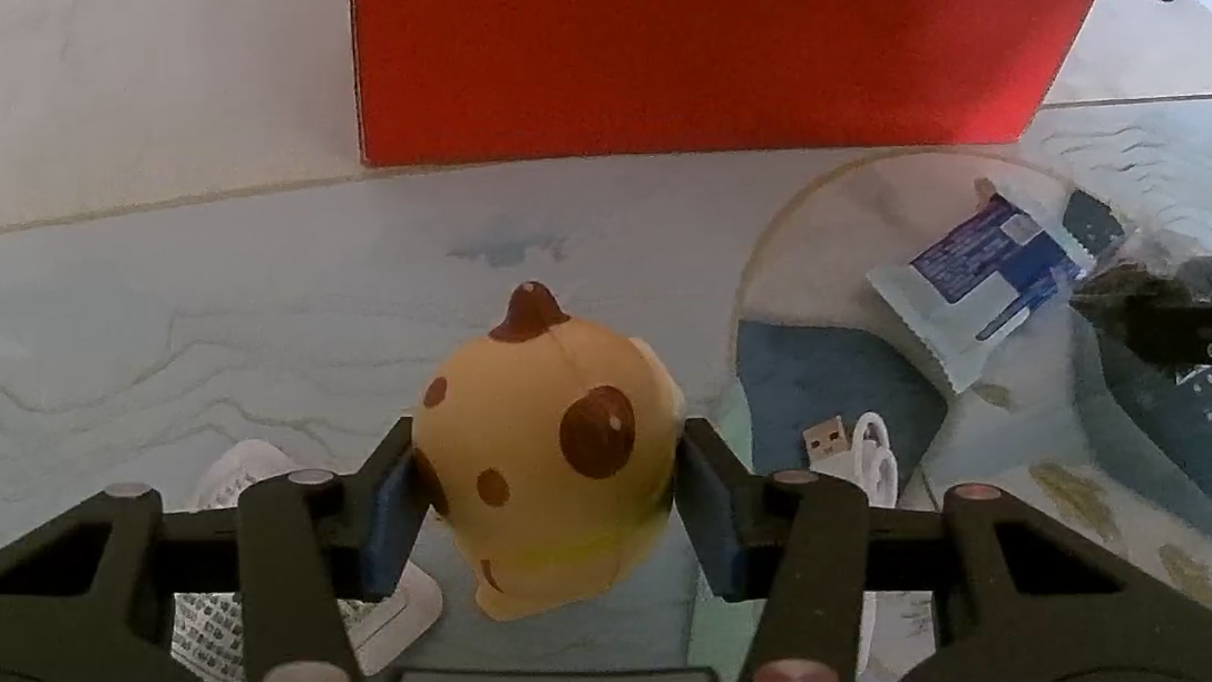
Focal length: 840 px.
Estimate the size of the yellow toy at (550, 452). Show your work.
Actual span ≈ 4.2 cm
Edge pixels: (459, 544), (651, 352)
Apparent span = √((651 − 459)² + (544 − 352)²) = 272 px
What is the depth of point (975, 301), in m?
0.247
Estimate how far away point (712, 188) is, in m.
0.290
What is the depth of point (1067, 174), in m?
0.322
